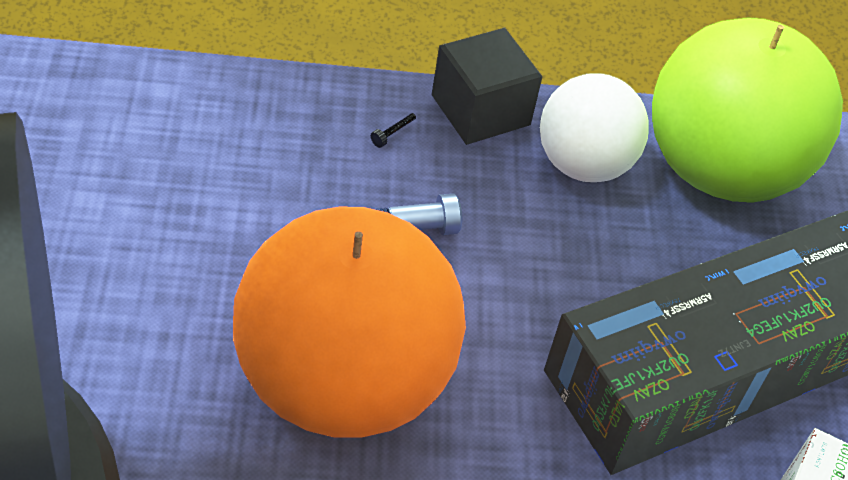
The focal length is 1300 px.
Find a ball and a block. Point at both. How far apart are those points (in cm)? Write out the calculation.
Ball: pixel (594, 128), depth ≈ 49.1 cm
Block: pixel (485, 85), depth ≈ 50.7 cm
Gap in the image plane ≈ 4.4 cm
Depth gap = 50.7 - 49.1 = 1.6 cm
Total distance = √(gap in the image plane² + depth gap²) = √(4.4² + 1.6²) = 4.7 cm
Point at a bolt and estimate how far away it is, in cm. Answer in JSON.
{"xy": [382, 135], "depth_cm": 51.7}
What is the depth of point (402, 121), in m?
0.526
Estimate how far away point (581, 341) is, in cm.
42.9
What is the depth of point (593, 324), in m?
0.433
